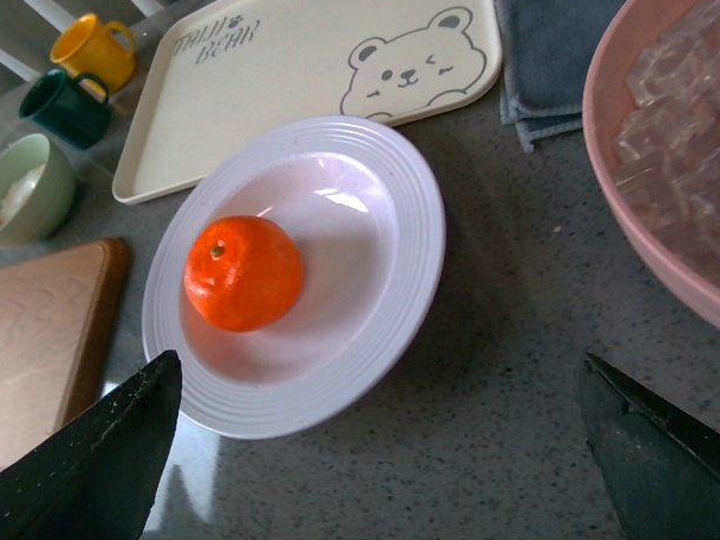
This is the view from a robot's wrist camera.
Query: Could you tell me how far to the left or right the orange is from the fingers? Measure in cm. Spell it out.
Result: left: six centimetres
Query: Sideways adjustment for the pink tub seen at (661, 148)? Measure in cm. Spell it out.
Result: right: twelve centimetres
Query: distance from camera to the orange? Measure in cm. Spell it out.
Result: twenty-seven centimetres
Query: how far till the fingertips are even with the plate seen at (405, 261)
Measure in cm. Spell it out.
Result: fifteen centimetres
